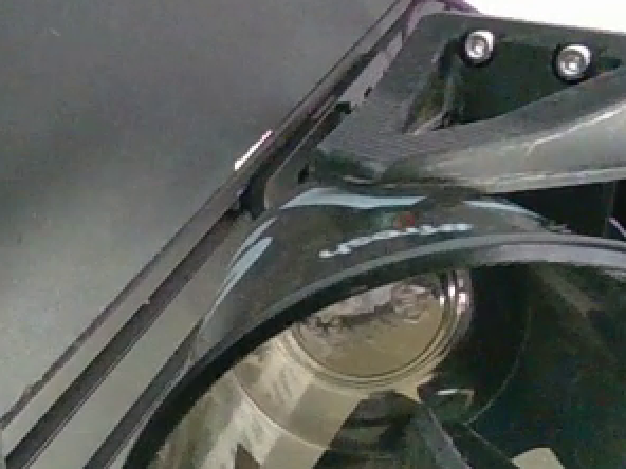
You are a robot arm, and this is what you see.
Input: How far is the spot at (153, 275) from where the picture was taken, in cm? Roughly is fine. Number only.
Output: 34
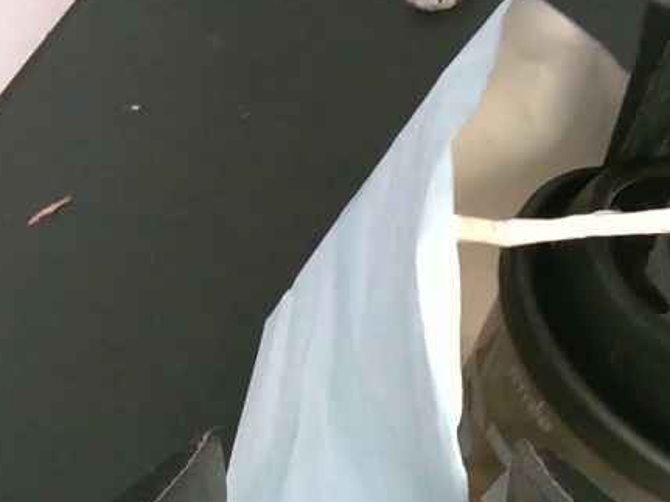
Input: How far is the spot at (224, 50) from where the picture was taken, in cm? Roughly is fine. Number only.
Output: 58
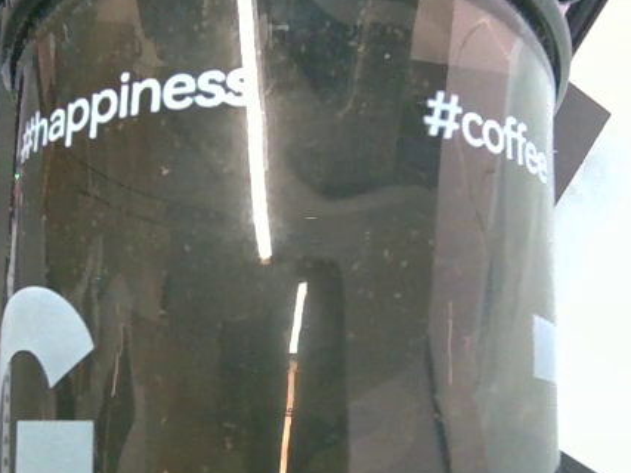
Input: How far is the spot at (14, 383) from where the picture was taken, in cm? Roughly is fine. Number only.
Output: 7
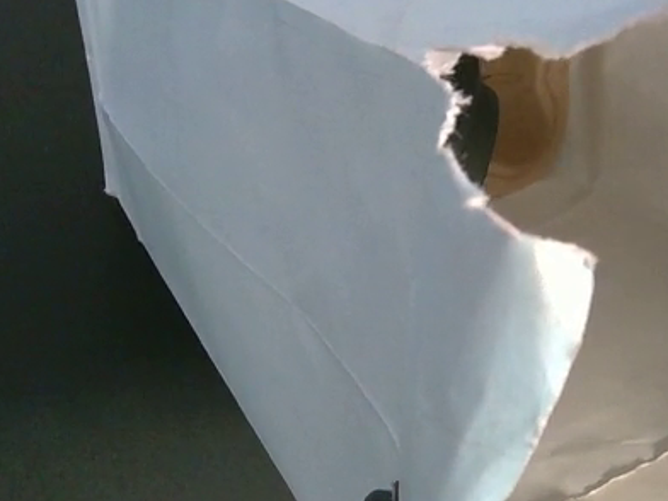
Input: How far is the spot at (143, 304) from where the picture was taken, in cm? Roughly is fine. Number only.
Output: 29
